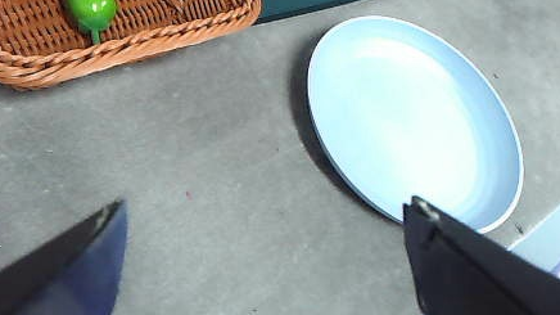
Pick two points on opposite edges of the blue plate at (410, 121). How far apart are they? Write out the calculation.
Physical span ≈ 19.9 cm
Opposite edges: (328, 34), (501, 222)
Span in pixels = √((501 − 328)² + (222 − 34)²) = 255 px
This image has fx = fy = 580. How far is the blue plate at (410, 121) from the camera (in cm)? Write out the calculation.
Distance = focal length × physical span ÷ span in pixels = 580 × 19.9 ÷ 255 = 45.3 cm
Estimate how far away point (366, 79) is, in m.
0.495
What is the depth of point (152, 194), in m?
0.364
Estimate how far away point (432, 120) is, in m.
0.502
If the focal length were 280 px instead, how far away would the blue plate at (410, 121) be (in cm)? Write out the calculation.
Distance = focal length × physical span ÷ span in pixels = 280 × 19.9 ÷ 255 = 21.9 cm
